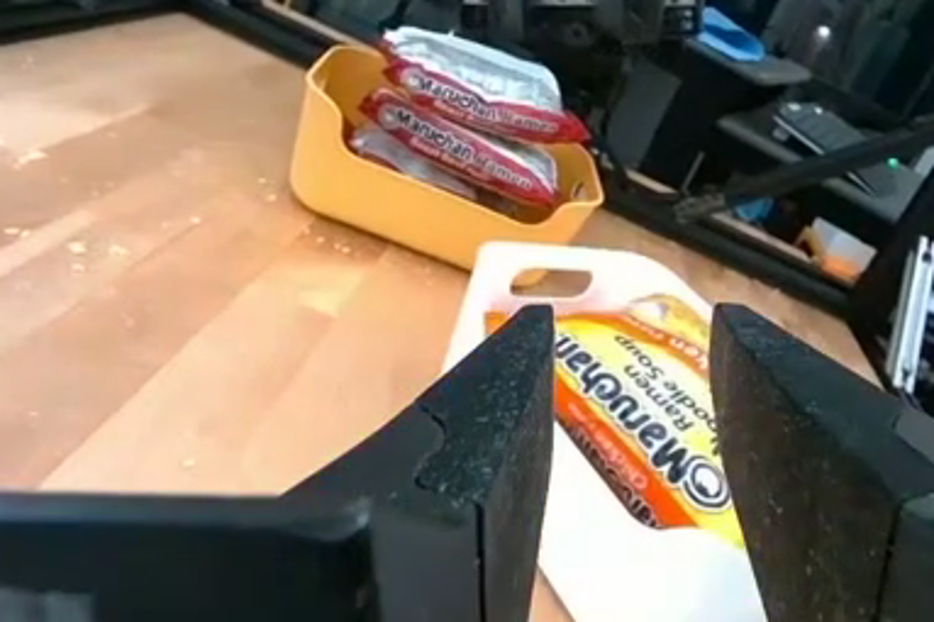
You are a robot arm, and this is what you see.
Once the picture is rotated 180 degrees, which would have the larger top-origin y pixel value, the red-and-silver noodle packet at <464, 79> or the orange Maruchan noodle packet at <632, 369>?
the red-and-silver noodle packet

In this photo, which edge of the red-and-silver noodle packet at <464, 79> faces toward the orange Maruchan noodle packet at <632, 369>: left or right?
right

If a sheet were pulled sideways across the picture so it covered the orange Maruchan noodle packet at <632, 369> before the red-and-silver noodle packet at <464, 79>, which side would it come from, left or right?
right

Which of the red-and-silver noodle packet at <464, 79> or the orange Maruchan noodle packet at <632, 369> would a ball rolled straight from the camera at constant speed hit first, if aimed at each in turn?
the orange Maruchan noodle packet

